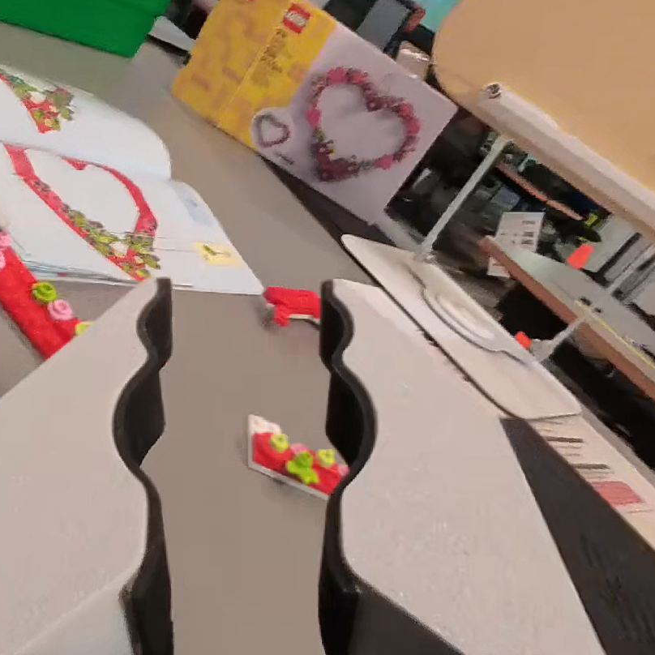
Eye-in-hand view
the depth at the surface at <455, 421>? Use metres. 0.096m
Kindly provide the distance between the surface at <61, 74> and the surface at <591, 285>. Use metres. 2.082m
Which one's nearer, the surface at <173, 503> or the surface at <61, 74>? the surface at <173, 503>
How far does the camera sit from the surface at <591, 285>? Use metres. 2.298m
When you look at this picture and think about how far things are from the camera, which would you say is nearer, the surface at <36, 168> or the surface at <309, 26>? the surface at <36, 168>
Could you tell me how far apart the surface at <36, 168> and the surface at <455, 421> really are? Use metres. 0.321m
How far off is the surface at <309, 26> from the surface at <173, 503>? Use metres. 0.518m
